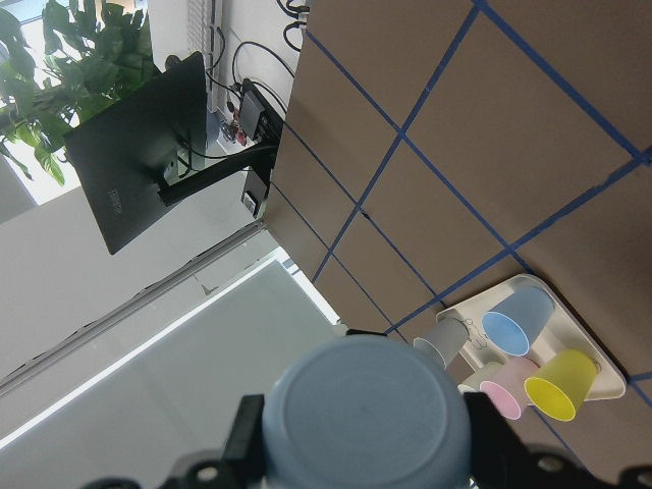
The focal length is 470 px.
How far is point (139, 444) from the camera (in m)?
2.16
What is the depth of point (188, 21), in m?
1.17
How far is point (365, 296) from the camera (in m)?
1.15
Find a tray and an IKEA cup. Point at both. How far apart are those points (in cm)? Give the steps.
Tray: at (562, 333), depth ~ 69.5 cm
IKEA cup: at (557, 387), depth ~ 64.2 cm
Difference in the image plane ~ 7.1 cm
Depth difference = 69.5 - 64.2 = 5.3 cm
Total distance = sqrt(difference in the image plane**2 + depth difference**2) = sqrt(7.1**2 + 5.3**2) = 8.9 cm
